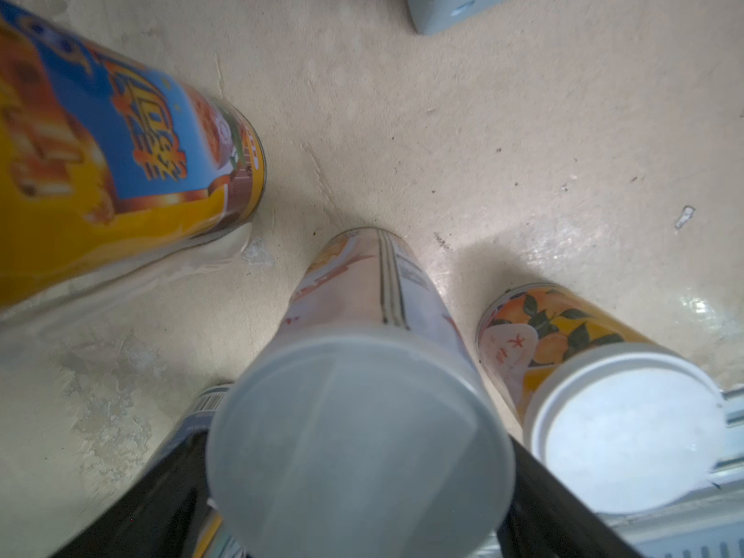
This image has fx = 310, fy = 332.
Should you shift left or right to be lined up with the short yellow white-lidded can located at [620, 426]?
right
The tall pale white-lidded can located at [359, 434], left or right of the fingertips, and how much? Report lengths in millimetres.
right by 1
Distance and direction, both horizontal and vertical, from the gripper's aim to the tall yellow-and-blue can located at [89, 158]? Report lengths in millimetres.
left by 54, up by 79
